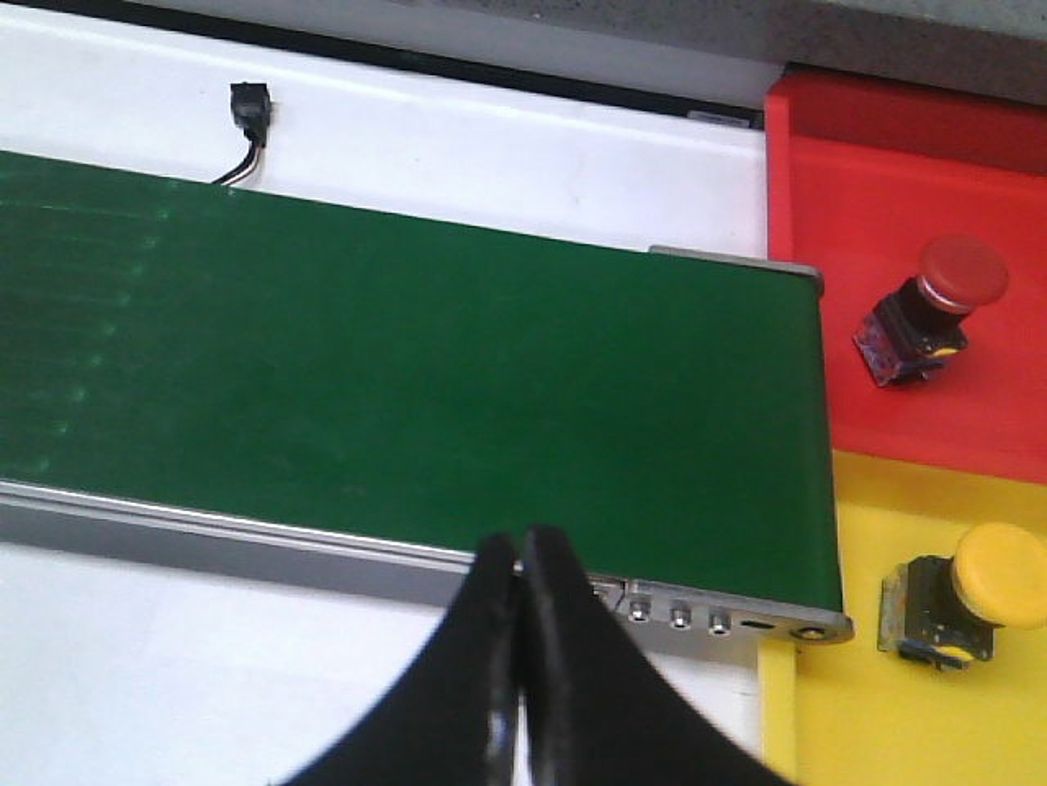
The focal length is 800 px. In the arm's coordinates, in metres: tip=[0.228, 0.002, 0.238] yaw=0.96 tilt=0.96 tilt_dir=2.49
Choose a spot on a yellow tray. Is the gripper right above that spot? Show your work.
Yellow tray: pixel (884, 721)
Where the gripper would land: (509, 772)
Gap right in the image ≈ 0.153 m
Gap up in the image ≈ 0.028 m
Image right, in the arm's axes = (cos(yaw), sin(yaw)) = (cos(0.96), sin(0.96)) = (0.574, 0.819)
Image up, in the arm's axes = (-sin(yaw), cos(yaw)) = (-0.819, 0.574)
Move = gap right × image right + gap up × image up = 0.153 × (0.574, 0.819) + 0.028 × (-0.819, 0.574) = (0.065, 0.141) m
New position = tip + move = (0.228, 0.002) + (0.065, 0.141) = (0.293, 0.143) m
Distance to move = √(0.065² + 0.141²) = 0.155 m
Lined up (within 0.02 m)? 0.155 ≥ 0.02, so no
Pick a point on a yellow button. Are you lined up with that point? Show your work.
Yellow button: pixel (974, 595)
Where the gripper would land: (509, 772)
Gap right in the image ≈ 0.161 m
Gap up in the image ≈ 0.054 m
Image right, in the arm's axes = (cos(yaw), sin(yaw)) = (cos(0.96), sin(0.96)) = (0.574, 0.819)
Image up, in the arm's axes = (-sin(yaw), cos(yaw)) = (-0.819, 0.574)
Move = gap right × image right + gap up × image up = 0.161 × (0.574, 0.819) + 0.054 × (-0.819, 0.574) = (0.048, 0.163) m
New position = tip + move = (0.228, 0.002) + (0.048, 0.163) = (0.276, 0.165) m
Distance to move = √(0.048² + 0.163²) = 0.170 m
Lined up (within 0.02 m)? 0.170 ≥ 0.02, so no
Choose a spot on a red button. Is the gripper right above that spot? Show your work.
Red button: pixel (933, 302)
Where the gripper would land: (509, 772)
Gap right in the image ≈ 0.190 m
Gap up in the image ≈ 0.189 m
Image right, in the arm's axes = (cos(yaw), sin(yaw)) = (cos(0.96), sin(0.96)) = (0.574, 0.819)
Image up, in the arm's axes = (-sin(yaw), cos(yaw)) = (-0.819, 0.574)
Move = gap right × image right + gap up × image up = 0.190 × (0.574, 0.819) + 0.189 × (-0.819, 0.574) = (-0.046, 0.264) m
New position = tip + move = (0.228, 0.002) + (-0.046, 0.264) = (0.182, 0.266) m
Distance to move = √((-0.046)² + 0.264²) = 0.268 m
Lined up (within 0.02 m)? 0.268 ≥ 0.02, so no
